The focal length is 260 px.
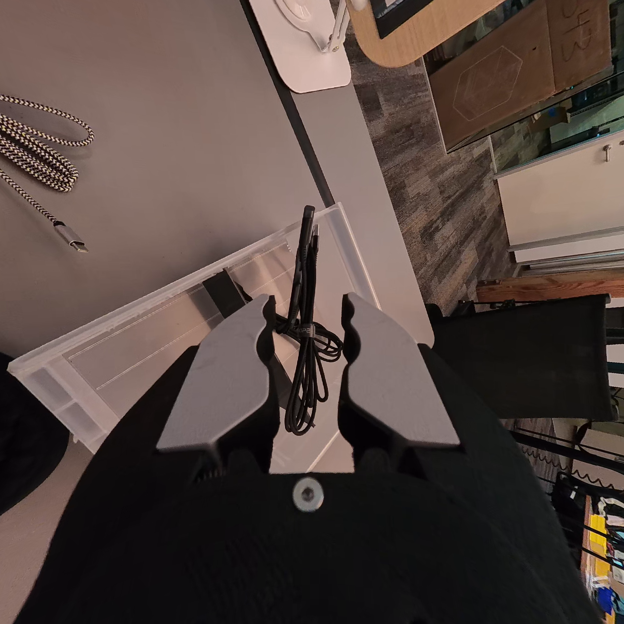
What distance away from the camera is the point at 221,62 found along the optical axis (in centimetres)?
30.3

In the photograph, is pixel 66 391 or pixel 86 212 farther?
pixel 86 212

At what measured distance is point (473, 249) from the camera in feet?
8.803

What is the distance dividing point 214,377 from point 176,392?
11 mm

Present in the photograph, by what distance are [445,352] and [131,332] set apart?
795 mm

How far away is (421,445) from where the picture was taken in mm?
63

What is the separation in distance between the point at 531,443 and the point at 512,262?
7.757ft

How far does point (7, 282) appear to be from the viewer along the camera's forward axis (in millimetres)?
199

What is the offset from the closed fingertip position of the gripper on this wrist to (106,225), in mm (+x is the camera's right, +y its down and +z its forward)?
(-184, -71, 92)

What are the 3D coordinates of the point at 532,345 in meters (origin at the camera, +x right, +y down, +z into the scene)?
(0.569, 0.086, 0.677)

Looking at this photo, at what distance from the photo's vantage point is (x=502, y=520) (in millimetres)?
50

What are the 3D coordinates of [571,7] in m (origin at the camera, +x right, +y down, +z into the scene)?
(1.502, -1.759, 1.513)

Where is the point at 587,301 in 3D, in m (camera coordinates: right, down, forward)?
(0.603, -0.024, 0.572)

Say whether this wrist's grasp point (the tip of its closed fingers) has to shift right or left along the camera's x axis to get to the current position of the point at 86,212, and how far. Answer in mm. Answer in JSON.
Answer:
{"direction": "left", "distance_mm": 195}

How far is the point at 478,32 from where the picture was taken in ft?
7.399

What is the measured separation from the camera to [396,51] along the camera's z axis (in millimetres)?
269

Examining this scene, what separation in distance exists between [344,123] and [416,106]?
7.024 ft

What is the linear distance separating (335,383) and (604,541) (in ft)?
12.691

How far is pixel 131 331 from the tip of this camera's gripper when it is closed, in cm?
19.9

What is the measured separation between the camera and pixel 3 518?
196 millimetres

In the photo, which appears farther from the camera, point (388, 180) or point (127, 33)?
point (388, 180)

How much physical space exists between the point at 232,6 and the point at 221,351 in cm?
44.1

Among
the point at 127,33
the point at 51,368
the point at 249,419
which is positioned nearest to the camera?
the point at 249,419

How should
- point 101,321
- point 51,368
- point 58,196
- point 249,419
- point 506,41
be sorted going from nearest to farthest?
1. point 249,419
2. point 101,321
3. point 51,368
4. point 58,196
5. point 506,41

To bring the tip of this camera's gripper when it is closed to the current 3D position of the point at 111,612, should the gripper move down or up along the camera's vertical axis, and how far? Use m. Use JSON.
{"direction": "down", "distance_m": 0.050}

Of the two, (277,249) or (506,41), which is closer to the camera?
(277,249)

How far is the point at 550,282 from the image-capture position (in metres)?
2.287
